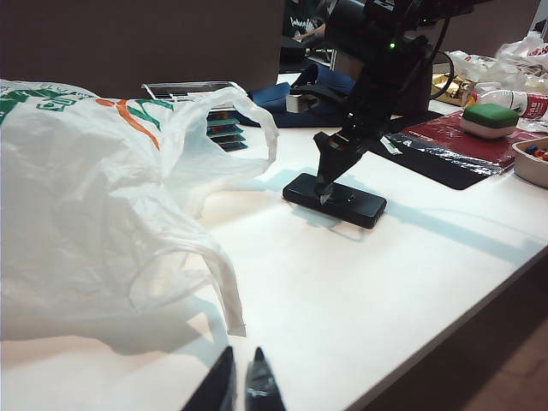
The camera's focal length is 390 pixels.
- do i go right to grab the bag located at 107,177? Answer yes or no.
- no
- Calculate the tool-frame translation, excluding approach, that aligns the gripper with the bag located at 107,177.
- 0.127 m left, then 0.047 m down
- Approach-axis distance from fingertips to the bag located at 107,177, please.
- 0.208 m
